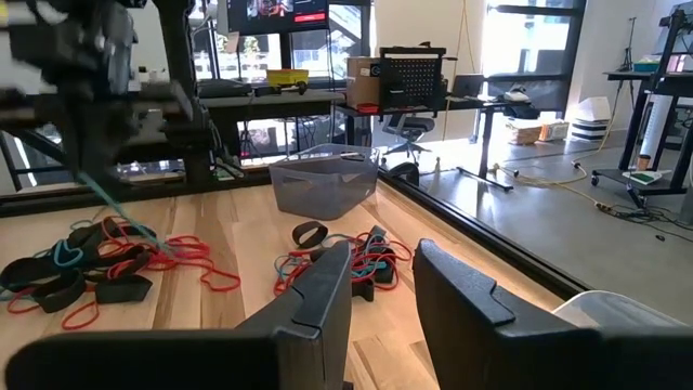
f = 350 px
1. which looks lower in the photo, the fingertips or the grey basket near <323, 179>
the fingertips
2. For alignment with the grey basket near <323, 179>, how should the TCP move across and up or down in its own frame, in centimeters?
left: 5.8 cm and down: 11.0 cm
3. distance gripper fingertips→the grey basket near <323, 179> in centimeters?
44.2 cm
